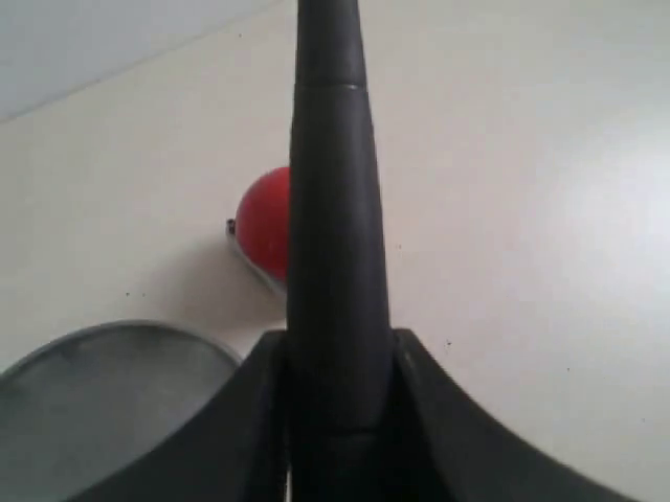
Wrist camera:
Of the spot at 506,446 and the spot at 571,122, the one sitting further away is the spot at 571,122.
The spot at 204,28 is at a depth of 21.8 inches.
The distance separating the spot at 204,28 and the spot at 571,122 is roughly 15.1 inches.
The estimated depth of the spot at 222,163 from the camera is 17.9 inches.
